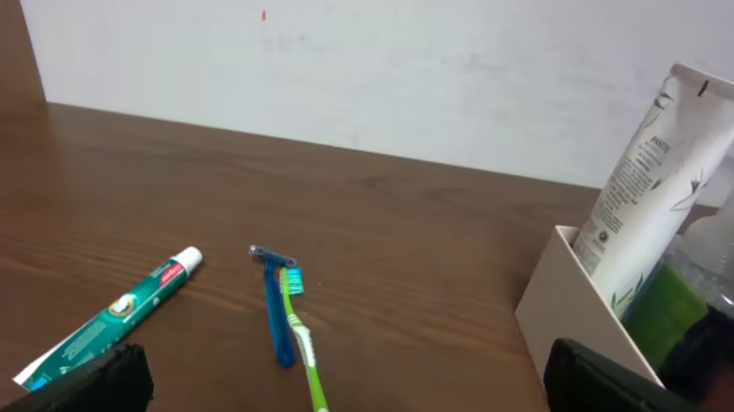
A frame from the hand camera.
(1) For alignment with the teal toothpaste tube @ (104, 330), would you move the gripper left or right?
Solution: left
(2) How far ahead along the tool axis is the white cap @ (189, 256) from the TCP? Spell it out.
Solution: twenty-two centimetres
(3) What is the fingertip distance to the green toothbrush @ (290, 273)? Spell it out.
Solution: twenty-seven centimetres
